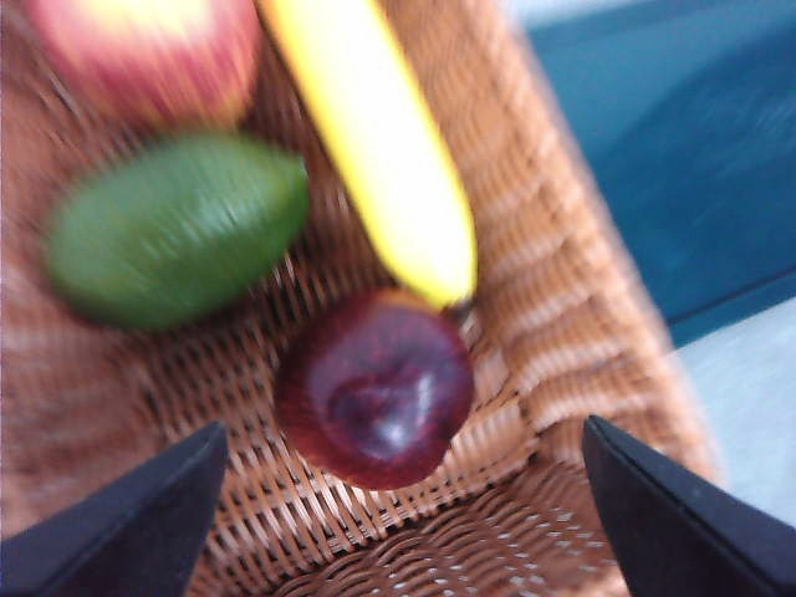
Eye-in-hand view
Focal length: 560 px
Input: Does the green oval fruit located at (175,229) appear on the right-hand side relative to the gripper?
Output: No.
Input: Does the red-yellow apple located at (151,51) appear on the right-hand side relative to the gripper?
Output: No.
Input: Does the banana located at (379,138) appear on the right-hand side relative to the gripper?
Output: No.
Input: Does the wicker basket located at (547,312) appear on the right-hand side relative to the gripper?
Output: Yes.
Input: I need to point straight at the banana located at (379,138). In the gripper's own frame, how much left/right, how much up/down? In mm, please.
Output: left 10, up 55
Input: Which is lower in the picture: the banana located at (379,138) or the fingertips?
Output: The fingertips.
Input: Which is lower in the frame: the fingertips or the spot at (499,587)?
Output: The spot at (499,587).
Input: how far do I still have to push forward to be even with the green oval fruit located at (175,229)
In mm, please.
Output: 58
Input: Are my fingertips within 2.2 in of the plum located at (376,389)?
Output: Yes.
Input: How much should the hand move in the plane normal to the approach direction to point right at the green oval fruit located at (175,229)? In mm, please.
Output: left 69, up 32
